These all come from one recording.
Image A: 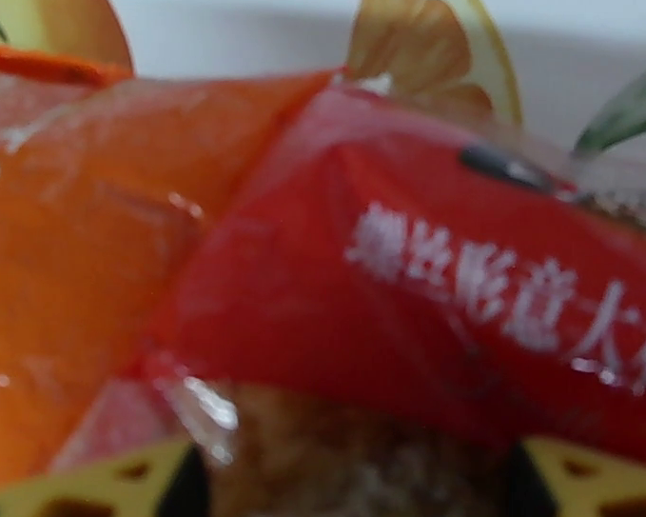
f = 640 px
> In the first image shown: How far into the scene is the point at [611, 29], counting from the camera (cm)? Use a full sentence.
From the lens, the point at [611, 29] is about 28.8 centimetres away.
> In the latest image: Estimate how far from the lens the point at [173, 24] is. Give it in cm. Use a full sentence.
The distance from the camera to the point at [173, 24] is 42.0 centimetres.
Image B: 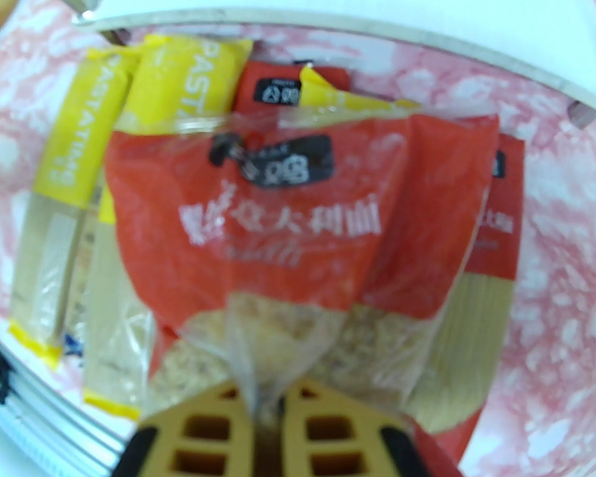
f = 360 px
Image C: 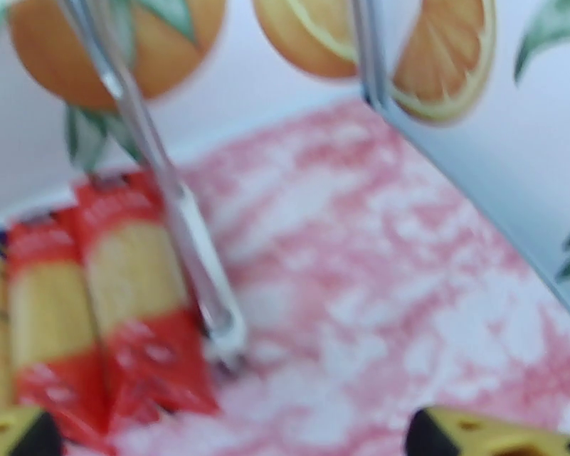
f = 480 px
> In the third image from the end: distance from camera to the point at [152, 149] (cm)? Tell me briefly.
The point at [152, 149] is at a depth of 15.5 centimetres.
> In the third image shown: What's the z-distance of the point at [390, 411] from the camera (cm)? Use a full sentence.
The distance between the lens and the point at [390, 411] is 34.3 centimetres.
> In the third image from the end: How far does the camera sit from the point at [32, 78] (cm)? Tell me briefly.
The depth of the point at [32, 78] is 20.4 centimetres.
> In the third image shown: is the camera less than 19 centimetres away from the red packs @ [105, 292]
no
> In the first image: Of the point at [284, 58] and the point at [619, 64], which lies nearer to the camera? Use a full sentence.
Comparing the point at [284, 58] with the point at [619, 64], the nearer to the camera is the point at [619, 64].
